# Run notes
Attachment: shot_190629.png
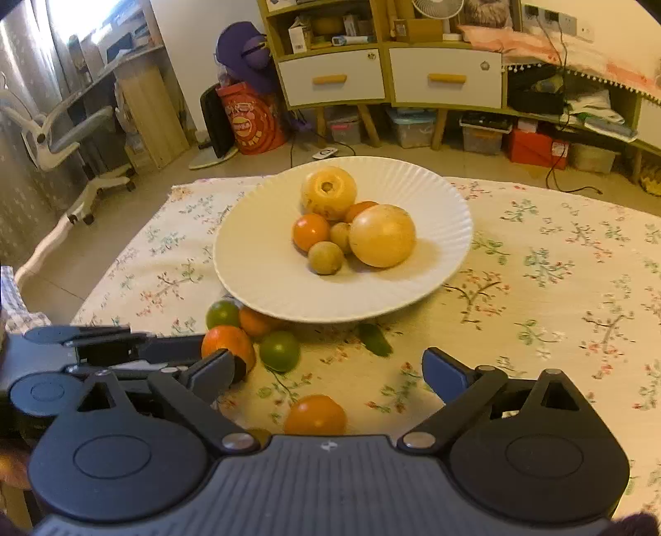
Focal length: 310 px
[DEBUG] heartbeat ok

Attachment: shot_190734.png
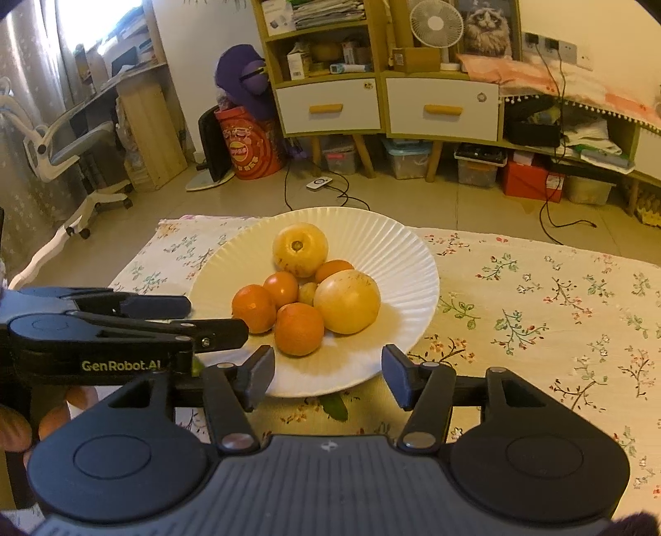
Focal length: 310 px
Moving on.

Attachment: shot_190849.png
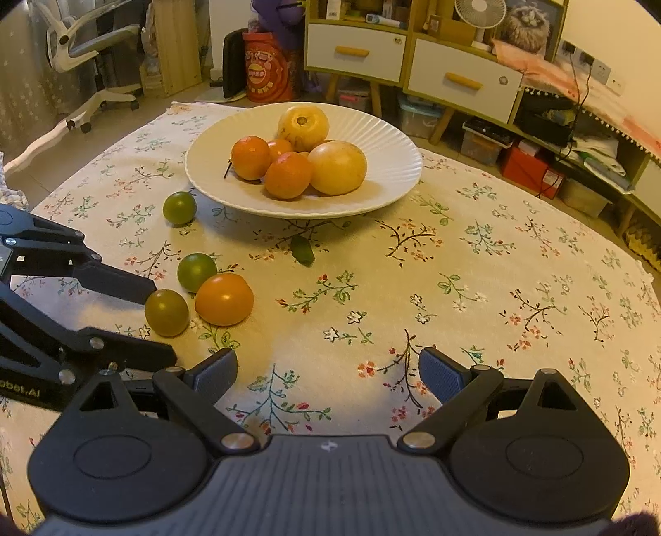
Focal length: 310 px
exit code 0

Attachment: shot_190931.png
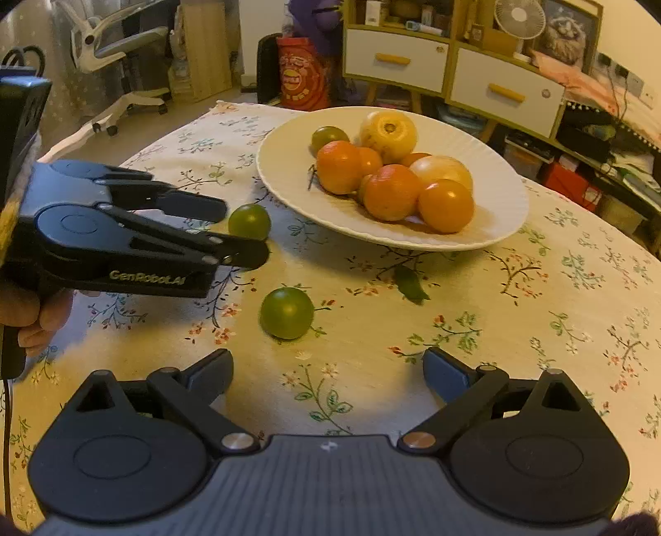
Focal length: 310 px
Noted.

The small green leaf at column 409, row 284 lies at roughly 18.8cm from the camera.
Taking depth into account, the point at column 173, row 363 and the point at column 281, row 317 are 6.7cm apart.
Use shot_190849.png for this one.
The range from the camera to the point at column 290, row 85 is 115.2cm.
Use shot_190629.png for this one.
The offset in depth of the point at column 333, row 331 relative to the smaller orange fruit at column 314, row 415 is 6.5cm.
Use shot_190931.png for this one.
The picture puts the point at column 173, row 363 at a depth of 14.9cm.
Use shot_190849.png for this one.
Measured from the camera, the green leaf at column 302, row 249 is 22.8cm away.
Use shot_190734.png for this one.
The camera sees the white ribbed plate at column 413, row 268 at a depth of 24.6cm.
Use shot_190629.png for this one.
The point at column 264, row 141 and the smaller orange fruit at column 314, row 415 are 128.4cm apart.
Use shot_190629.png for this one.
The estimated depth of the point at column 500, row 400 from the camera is 7.5cm.
